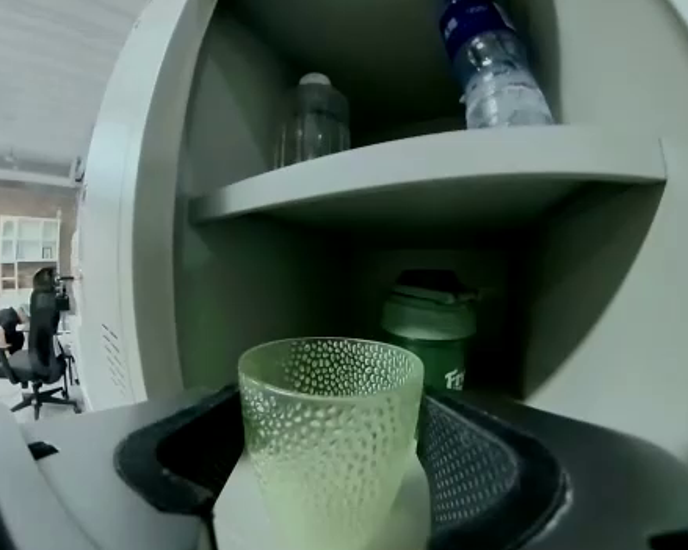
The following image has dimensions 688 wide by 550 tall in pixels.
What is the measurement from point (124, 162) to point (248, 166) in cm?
12.1

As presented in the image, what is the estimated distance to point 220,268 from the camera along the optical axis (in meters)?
0.200

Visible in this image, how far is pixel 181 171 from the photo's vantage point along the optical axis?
0.519 feet

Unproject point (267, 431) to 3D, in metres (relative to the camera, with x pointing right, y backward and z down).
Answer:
(-0.025, -0.069, 0.053)

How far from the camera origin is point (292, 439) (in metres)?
0.066

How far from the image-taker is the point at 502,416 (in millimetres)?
56

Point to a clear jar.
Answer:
[314,121]

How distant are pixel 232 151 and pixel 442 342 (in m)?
0.257

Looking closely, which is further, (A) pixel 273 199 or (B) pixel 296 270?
(B) pixel 296 270

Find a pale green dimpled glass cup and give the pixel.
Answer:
(328,412)

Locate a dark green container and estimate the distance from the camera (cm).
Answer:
(433, 326), 17.9 cm

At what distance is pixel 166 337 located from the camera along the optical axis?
12.7 cm

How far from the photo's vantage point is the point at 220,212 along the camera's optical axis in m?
0.152

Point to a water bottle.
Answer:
(492, 61)

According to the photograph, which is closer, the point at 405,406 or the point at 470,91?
the point at 405,406

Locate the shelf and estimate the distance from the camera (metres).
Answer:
(450, 168), 0.088 metres

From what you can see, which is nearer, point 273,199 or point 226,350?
point 273,199

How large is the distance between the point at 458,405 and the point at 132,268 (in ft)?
0.571

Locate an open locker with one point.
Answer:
[608, 279]

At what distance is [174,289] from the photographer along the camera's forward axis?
162 mm

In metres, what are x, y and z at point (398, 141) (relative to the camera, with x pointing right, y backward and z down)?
(0.025, -0.095, -0.058)

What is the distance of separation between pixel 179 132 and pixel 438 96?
1.252 feet

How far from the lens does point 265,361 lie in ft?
0.321
